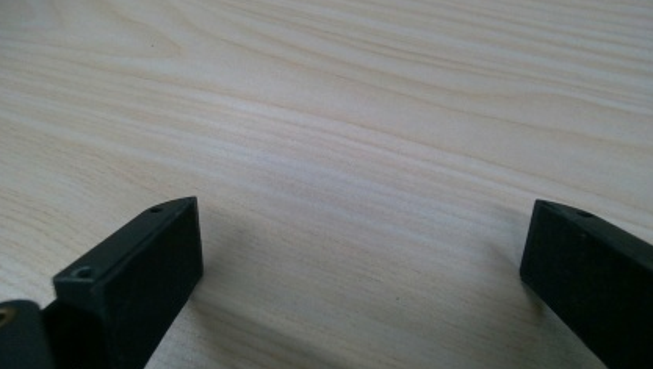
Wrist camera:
the spot at (616,275) depth value: 62 mm.
the spot at (177,207) distance from lens: 74 mm.
camera depth of the spot at (528,130): 121 mm.
camera range to the spot at (288,329): 90 mm.
the spot at (479,269) depth from viewpoint: 98 mm.
